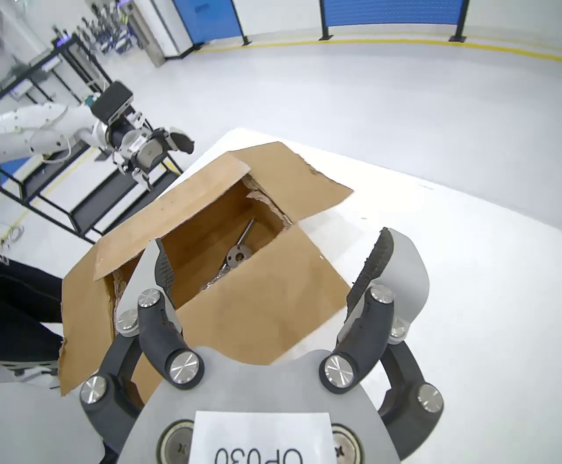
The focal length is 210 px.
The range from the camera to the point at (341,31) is 2.4 metres.
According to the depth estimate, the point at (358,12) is 2.1 metres from the camera.
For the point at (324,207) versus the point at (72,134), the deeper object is the point at (72,134).
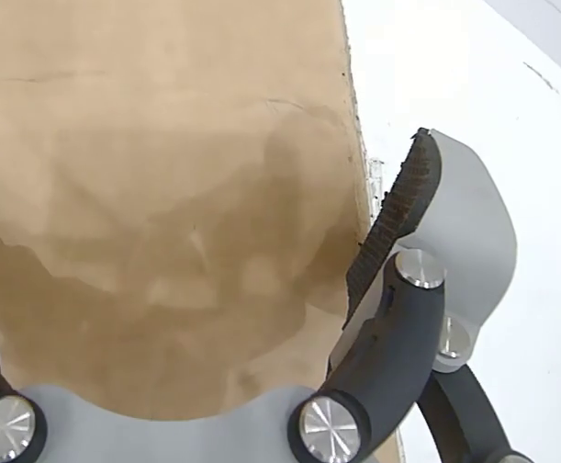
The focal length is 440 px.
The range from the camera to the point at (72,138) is 0.1 metres.
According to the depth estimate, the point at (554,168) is 0.4 metres from the camera.
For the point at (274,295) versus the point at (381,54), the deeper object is the point at (381,54).
